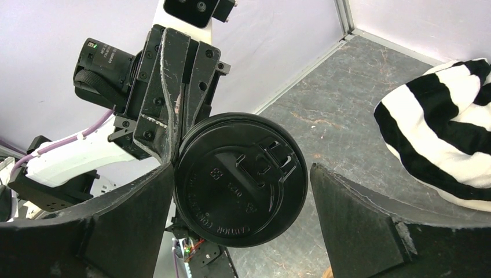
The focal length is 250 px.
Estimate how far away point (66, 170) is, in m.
0.390
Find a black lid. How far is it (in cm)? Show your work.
Pixel: (242, 179)
Edges: (241, 113), (241, 246)
Size in the image = 246 − 113 = 133 px
Actual size ≈ 8.3 cm
Distance = focal length × actual size ÷ size in the image = 250 × 8.3 ÷ 133 = 15.6 cm
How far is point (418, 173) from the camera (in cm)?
48.1
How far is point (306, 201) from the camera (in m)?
0.609
